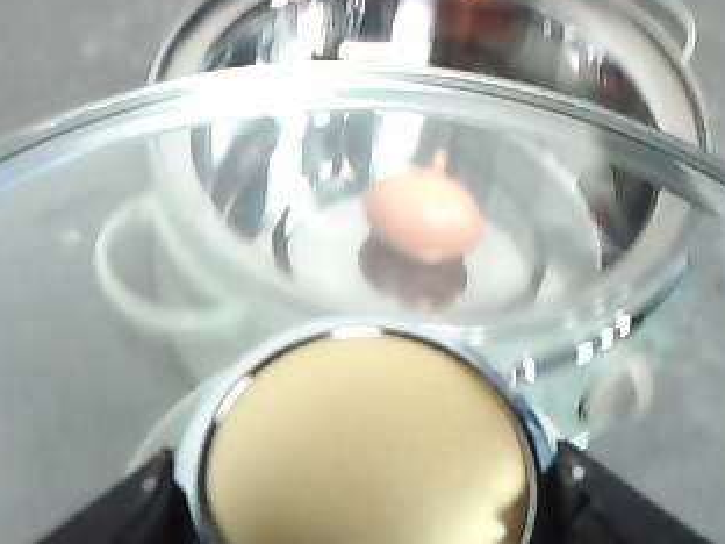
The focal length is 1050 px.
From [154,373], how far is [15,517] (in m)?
0.085

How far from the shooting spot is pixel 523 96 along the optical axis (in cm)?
22.1

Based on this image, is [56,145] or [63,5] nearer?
[56,145]

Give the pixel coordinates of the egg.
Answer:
(424, 212)

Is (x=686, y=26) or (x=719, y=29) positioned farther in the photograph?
(x=719, y=29)

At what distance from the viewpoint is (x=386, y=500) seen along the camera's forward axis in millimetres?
112

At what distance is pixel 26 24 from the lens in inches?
26.02

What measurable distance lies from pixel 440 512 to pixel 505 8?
0.435 m

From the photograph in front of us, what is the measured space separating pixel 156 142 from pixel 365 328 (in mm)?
126

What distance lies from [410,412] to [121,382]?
391 millimetres

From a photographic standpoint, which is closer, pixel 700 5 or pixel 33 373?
pixel 33 373

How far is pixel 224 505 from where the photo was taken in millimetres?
112

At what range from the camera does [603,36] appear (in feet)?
1.605

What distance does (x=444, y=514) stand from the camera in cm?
11.1

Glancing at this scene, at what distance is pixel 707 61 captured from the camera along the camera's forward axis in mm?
675

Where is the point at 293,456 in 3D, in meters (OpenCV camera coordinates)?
(-0.007, 0.020, 0.115)

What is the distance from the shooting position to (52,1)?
0.675 meters

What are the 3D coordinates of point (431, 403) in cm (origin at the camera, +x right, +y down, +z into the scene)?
(0.8, 1.5, 11.9)
